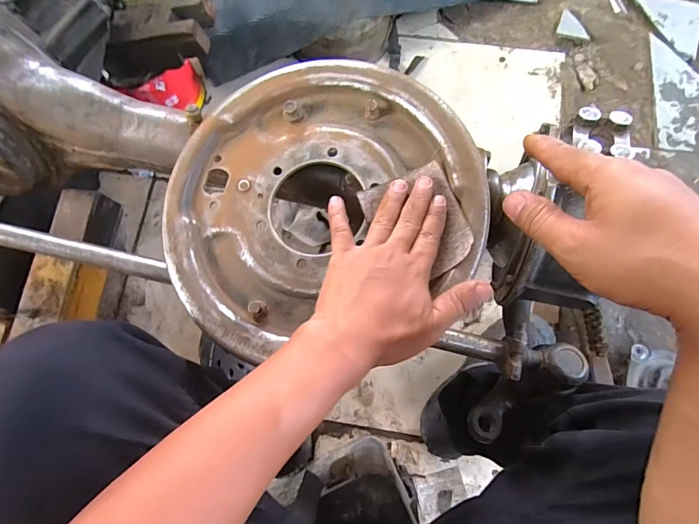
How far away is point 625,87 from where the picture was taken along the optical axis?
0.76 m

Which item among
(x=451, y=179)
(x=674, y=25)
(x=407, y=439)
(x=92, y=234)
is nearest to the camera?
(x=451, y=179)

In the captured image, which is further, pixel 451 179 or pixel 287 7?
pixel 287 7

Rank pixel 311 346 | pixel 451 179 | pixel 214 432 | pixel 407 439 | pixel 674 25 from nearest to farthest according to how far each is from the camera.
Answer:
1. pixel 214 432
2. pixel 311 346
3. pixel 451 179
4. pixel 407 439
5. pixel 674 25

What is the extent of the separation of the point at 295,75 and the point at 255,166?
98 mm

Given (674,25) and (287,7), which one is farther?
(674,25)

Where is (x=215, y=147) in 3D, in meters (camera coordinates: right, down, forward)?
(-0.136, -0.116, 0.386)

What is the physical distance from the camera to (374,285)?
0.29 m

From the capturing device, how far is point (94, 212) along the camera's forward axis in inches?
22.82

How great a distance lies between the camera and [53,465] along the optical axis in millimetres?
259

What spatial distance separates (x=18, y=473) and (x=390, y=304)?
0.28 meters

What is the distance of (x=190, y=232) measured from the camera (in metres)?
0.37

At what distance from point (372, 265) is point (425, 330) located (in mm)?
64

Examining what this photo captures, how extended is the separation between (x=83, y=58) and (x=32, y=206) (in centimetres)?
22.9

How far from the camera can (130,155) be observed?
0.42m

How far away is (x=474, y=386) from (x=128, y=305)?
0.62 metres

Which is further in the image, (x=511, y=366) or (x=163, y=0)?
(x=163, y=0)

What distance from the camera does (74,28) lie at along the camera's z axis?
501 millimetres

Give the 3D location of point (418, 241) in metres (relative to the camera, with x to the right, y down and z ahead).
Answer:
(0.059, -0.017, 0.323)

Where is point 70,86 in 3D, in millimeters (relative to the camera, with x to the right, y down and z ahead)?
(-291, -183, 399)

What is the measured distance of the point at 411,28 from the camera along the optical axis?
796 mm

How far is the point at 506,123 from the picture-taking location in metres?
0.77

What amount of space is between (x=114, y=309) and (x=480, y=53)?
0.88 m
